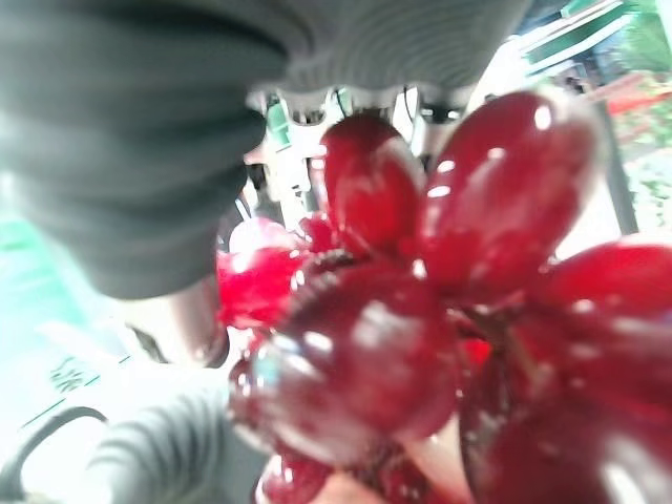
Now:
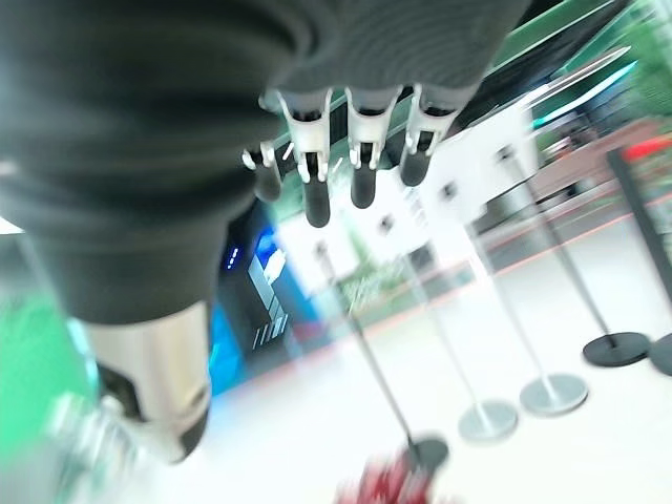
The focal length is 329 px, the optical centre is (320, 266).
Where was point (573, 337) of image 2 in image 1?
hidden
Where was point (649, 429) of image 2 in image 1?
hidden
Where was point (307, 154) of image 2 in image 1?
moved
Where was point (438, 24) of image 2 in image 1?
on the gripper
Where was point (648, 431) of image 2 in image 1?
hidden
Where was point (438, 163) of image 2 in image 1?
hidden
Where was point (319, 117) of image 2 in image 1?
on the gripper
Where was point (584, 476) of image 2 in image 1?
hidden
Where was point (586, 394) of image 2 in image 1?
hidden
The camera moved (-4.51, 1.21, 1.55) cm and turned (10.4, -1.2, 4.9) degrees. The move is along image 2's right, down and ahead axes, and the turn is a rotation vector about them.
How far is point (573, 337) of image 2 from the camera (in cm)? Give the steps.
In image 1: hidden, so can't triangulate
Depth by eye ≈ 204.6 cm
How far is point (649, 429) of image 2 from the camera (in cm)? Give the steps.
In image 1: hidden, so can't triangulate
Depth by eye ≈ 114.4 cm
